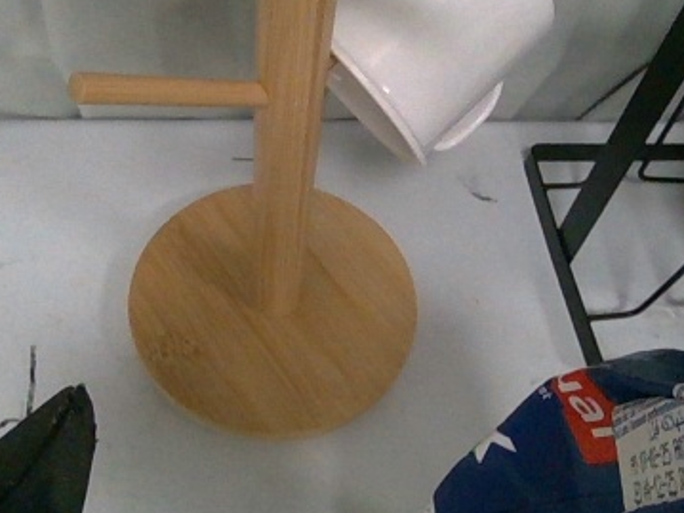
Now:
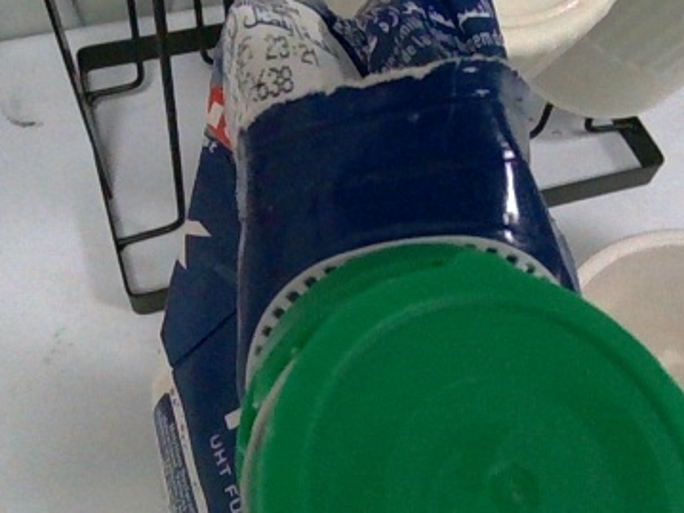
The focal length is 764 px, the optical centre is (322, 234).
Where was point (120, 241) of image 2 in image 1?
[586, 316]
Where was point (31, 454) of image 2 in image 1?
hidden
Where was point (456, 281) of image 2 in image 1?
moved
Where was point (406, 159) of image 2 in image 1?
moved
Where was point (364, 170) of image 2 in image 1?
moved
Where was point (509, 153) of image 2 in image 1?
moved
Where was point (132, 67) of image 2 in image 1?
[569, 167]
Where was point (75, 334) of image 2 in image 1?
hidden
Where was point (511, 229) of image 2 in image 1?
moved
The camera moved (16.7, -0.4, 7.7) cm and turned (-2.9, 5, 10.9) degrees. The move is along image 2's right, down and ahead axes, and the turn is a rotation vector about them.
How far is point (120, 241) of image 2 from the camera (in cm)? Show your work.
In image 1: (586, 316)
Lens distortion: small
With the camera's turn undone = (586, 316) rotated by (2.9, -5, -10.9) degrees = (520, 232)
Parallax in x = 520 − 120 = 400 px
Pixels from centre = 520 − 322 = 198 px
Depth = (focal length × move right − pixels from centre × move ahead) / parallax = (764 × 16.7 − 198 × 7.7) / 400 = (12758.8 − 1524.6) / 400 = 11234.2 / 400 = 28.1 cm
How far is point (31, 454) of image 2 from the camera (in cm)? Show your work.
In image 1: hidden, so can't triangulate
Estimated depth ≈ 24.8 cm
